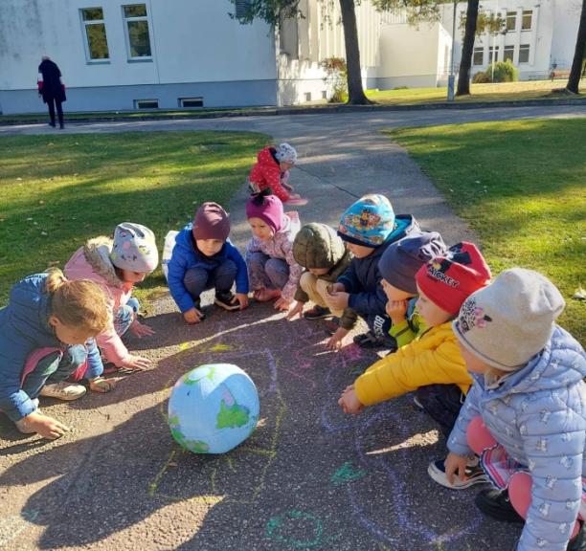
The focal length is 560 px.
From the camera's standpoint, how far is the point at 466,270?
2.28 meters

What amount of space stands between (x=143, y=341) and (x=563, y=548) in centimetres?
284

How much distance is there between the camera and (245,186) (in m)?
7.83

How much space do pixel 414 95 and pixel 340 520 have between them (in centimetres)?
2791

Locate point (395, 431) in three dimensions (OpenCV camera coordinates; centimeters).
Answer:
(51, 78, 276)

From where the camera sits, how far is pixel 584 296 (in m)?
3.87

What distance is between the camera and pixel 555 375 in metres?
1.83

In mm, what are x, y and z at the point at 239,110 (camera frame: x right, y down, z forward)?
(-1927, -5991, 20172)

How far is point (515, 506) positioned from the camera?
1969mm

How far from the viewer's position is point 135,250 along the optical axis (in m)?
3.37

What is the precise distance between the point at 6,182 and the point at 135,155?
8.43 feet

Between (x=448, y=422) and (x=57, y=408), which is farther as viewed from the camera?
(x=57, y=408)

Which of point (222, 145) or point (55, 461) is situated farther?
point (222, 145)

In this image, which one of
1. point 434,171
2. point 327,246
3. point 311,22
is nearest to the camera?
point 327,246

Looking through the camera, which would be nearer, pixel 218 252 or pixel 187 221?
pixel 218 252

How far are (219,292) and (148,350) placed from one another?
31.4 inches

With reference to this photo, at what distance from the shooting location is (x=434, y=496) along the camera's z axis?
2.33m

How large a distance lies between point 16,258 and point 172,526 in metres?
3.85

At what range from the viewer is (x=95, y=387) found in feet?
10.7

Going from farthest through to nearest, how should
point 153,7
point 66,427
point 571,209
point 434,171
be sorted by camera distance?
point 153,7, point 434,171, point 571,209, point 66,427

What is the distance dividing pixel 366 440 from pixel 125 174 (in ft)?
24.3

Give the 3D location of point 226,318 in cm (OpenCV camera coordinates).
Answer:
(-50, 32, 415)

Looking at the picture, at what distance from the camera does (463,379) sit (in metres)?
2.42
